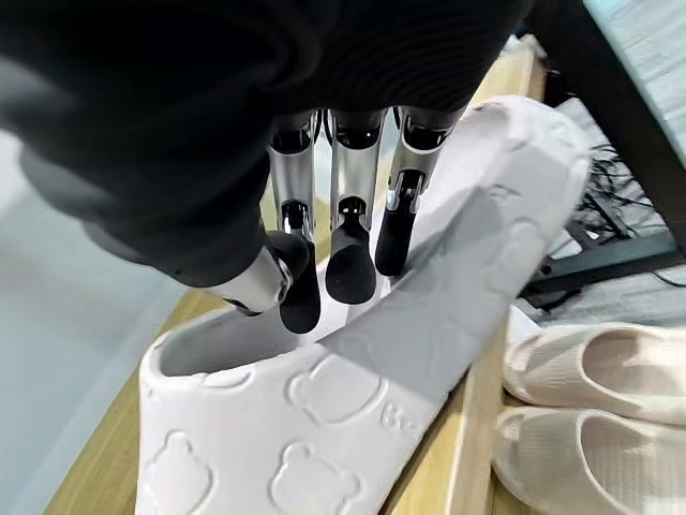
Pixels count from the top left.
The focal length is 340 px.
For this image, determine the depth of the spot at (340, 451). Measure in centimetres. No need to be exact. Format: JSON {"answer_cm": 10}
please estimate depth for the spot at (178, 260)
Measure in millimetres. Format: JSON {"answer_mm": 69}
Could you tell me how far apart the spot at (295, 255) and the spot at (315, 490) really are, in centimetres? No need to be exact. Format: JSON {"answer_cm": 7}
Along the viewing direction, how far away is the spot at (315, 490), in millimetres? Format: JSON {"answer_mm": 96}
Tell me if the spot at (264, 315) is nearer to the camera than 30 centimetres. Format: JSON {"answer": true}
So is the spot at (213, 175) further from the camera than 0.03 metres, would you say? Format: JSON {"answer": true}
